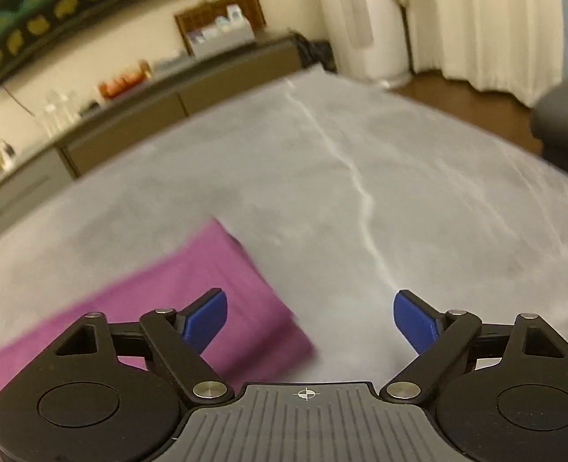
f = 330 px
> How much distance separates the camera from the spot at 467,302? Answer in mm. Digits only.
168
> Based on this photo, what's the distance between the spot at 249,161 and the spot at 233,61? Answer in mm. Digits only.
1119
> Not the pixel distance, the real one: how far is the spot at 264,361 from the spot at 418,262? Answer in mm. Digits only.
114
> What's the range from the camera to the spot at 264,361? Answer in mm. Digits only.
173
